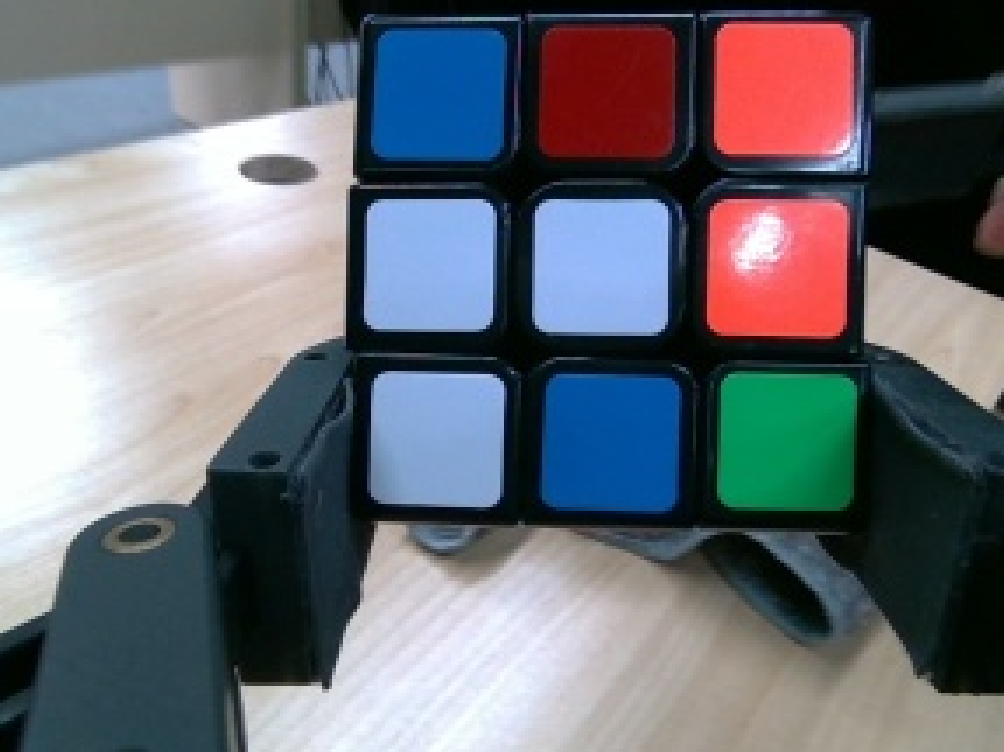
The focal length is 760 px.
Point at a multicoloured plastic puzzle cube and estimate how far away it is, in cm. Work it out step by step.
Location: (613, 159)
Edges: (351, 264), (862, 271)
Size in pixels = √((862 - 351)² + (271 - 264)²) = 511 px
True size ≈ 6.0 cm
Depth = focal length × true size / size in pixels = 760 × 6.0 / 511 = 8.9 cm
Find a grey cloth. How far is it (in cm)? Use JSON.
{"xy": [830, 606], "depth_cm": 23.2}
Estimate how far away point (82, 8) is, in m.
1.397
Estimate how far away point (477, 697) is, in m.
0.218
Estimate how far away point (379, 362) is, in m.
0.091
